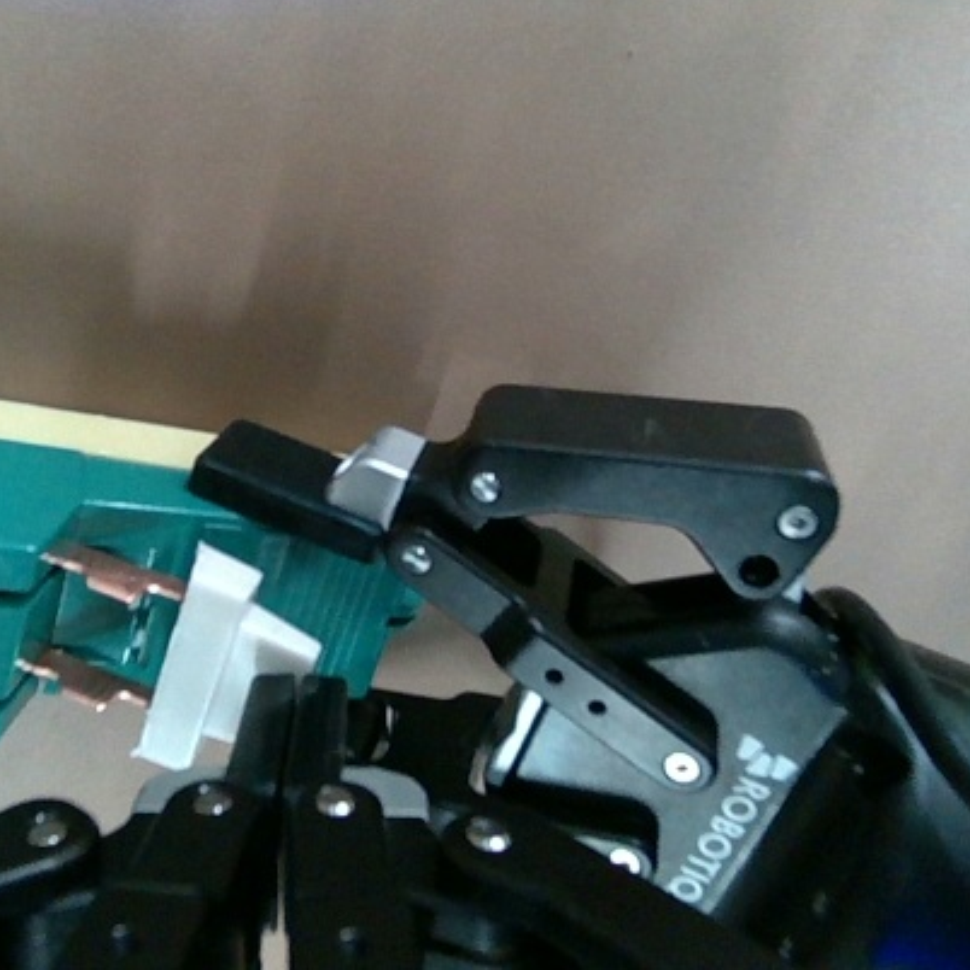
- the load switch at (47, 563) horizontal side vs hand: left
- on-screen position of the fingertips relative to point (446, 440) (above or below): below
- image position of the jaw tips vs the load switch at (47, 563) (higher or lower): lower
